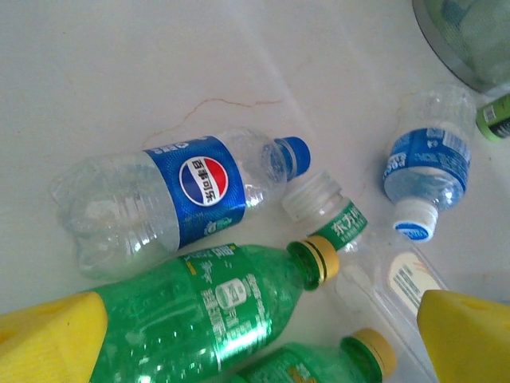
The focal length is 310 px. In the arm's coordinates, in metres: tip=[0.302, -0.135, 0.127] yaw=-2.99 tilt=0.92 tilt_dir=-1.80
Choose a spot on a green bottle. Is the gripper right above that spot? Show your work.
Green bottle: at (186, 319)
Going straight down, the gripper lands at: (208, 311)
Gap right in the image ≈ -0.009 m
Gap up in the image ≈ -0.004 m
Image right, in the arm's axes = (cos(yaw), sin(yaw)) = (cos(-2.99), sin(-2.99)) = (-0.989, -0.151)
Image up, in the arm's axes = (-sin(yaw), cos(yaw)) = (0.151, -0.989)
Move = gap right × image right + gap up × image up = -0.009 × (-0.989, -0.151) + (-0.004) × (0.151, -0.989) = (0.008, 0.005) m
Goal = tip + move = (0.302, -0.135) + (0.008, 0.005) = (0.310, -0.130) m
Length of the move = √(0.008² + 0.005²) = 0.009 m
Lined up (within 0.02 m)? 0.009 < 0.02, so yes
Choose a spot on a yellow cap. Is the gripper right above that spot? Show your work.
Yellow cap: at (369, 337)
Going straight down, the gripper lands at: (208, 311)
Gap right in the image ≈ 0.113 m
Gap up in the image ≈ -0.015 m
Image right, in the arm's axes = (cos(yaw), sin(yaw)) = (cos(-2.99), sin(-2.99)) = (-0.989, -0.151)
Image up, in the arm's axes = (-sin(yaw), cos(yaw)) = (0.151, -0.989)
Move = gap right × image right + gap up × image up = 0.113 × (-0.989, -0.151) + (-0.015) × (0.151, -0.989) = (-0.114, -0.002) m
Goal = tip + move = (0.302, -0.135) + (-0.114, -0.002) = (0.188, -0.137) m
Length of the move = √((-0.114)² + (-0.002)²) = 0.114 m
Lined up (within 0.02 m)? 0.114 ≥ 0.02, so no
